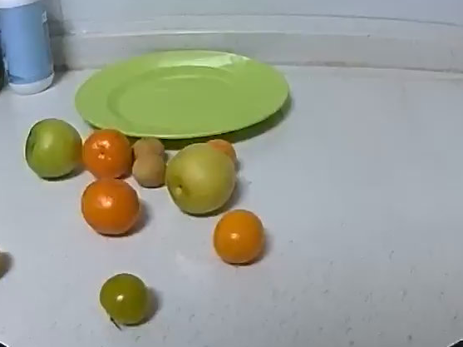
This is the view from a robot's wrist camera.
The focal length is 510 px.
Prompt: To reach the green apple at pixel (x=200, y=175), which is stationary, would the green plate at pixel (x=186, y=92) move closer to the camera or farther from the camera?
Response: Closer.

Prompt: Answer up or down. In the frame, which way is the dish soap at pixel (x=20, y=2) from the green apple?
Response: Up.

Prompt: Relative to the dish soap, is the green apple on the left or the right in the image?
Response: Right.

Prompt: Does the green apple measure less than 1 inch in width? (Y/N)
Response: N.

Prompt: Is the green plate at pixel (x=186, y=92) located up or down from the dish soap, as seen in the picture?
Response: Down.

Prompt: Would a person carrying the green plate at pixel (x=186, y=92) over to the dish soap have to move it toward the right or the left side of the photo?
Response: Left.

